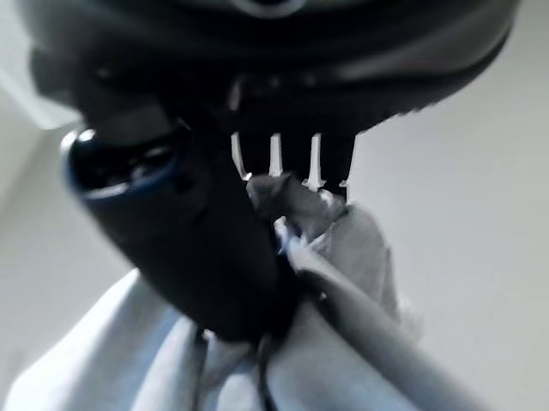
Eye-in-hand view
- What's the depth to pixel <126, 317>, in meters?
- 0.075 m.
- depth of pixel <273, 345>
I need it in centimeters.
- 7.3 cm.
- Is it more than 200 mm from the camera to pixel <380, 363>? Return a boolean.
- False
